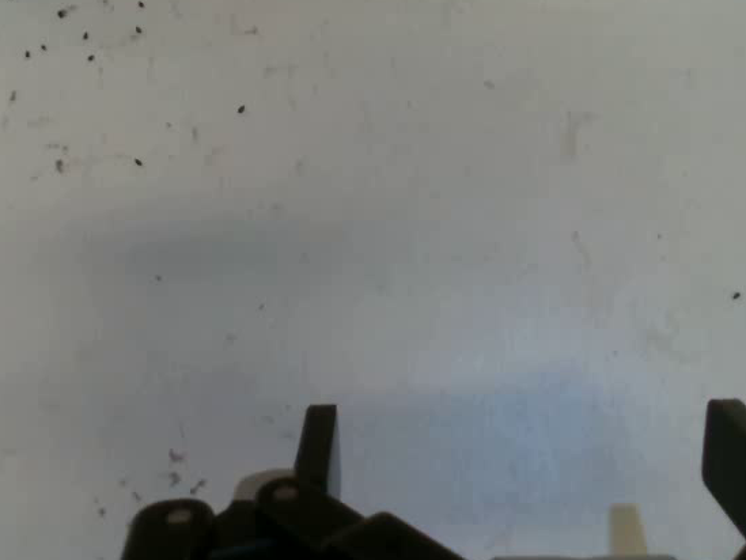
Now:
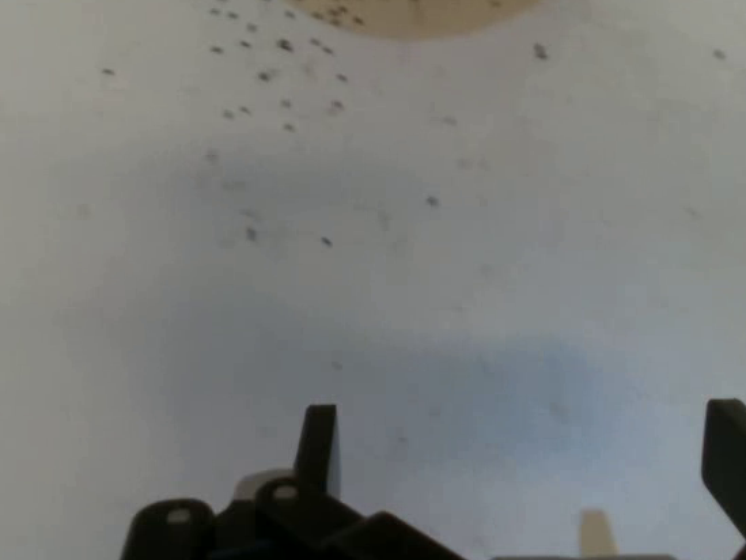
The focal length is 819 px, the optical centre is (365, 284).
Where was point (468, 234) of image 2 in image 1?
[282, 135]
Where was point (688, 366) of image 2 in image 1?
[503, 227]
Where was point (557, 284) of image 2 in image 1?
[373, 170]
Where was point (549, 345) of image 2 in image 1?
[371, 228]
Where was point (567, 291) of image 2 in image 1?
[383, 175]
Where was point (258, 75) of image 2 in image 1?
[55, 10]
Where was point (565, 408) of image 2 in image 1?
[392, 284]
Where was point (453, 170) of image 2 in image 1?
[261, 77]
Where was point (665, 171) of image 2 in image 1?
[465, 51]
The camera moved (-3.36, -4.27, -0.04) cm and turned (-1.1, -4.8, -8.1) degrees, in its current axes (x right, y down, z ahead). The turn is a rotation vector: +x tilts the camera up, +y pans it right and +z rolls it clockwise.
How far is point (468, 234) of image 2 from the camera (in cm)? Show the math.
Same point in image 1: (282, 135)
Lens distortion: small
Corrected for the turn = (282, 135) rotated by (1.1, 4.8, 8.1) degrees = (373, 114)
Disparity in y = 114 - 234 = -120 px
Pixels from centre = 114 - 284 = -170 px
Depth = (focal length × move down - pixels from centre × move ahead) / disparity = (819 × (-4.27) - (-170) × (-0.04)) / (-120) = (-3497.13 - 6.8) / (-120) = -3503.93 / (-120) = 29.2 cm
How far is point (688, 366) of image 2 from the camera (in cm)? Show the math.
Same point in image 1: (503, 227)
Lens distortion: small
Corrected for the turn = (503, 227) rotated by (1.1, 4.8, 8.1) degrees = (583, 235)
Disparity in y = 235 - 366 = -131 px
Pixels from centre = 235 - 284 = -49 px
Depth = (focal length × move down - pixels from centre × move ahead) / disparity = (819 × (-4.27) - (-49) × (-0.04)) / (-131) = (-3497.13 - 1.96) / (-131) = -3499.09 / (-131) = 26.7 cm
